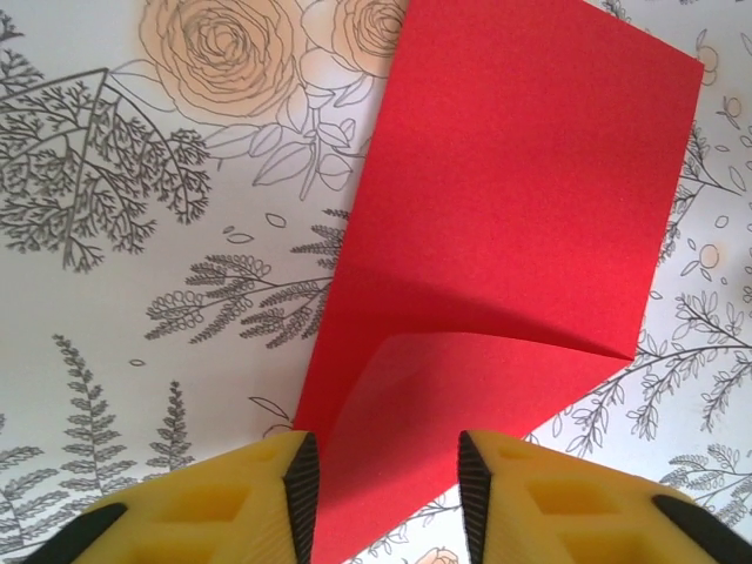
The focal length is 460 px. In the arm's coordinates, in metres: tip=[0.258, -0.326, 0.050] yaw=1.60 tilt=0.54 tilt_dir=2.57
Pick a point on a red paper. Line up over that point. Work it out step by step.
Red paper: pixel (499, 255)
Going straight down, the gripper lands at: (350, 408)
Gap right in the image ≈ 0.045 m
Gap up in the image ≈ 0.041 m
Image right, in the arm's axes = (cos(yaw), sin(yaw)) = (cos(1.60), sin(1.60)) = (-0.029, 1.000)
Image up, in the arm's axes = (-sin(yaw), cos(yaw)) = (-1.000, -0.029)
Move = gap right × image right + gap up × image up = 0.045 × (-0.029, 1.000) + 0.041 × (-1.000, -0.029) = (-0.042, 0.044) m
Target = tip + move = (0.258, -0.326) + (-0.042, 0.044) = (0.216, -0.282) m
Distance to move = √((-0.042)² + 0.044²) = 0.061 m
Already lined up (within 0.02 m)? 0.061 ≥ 0.02, so no
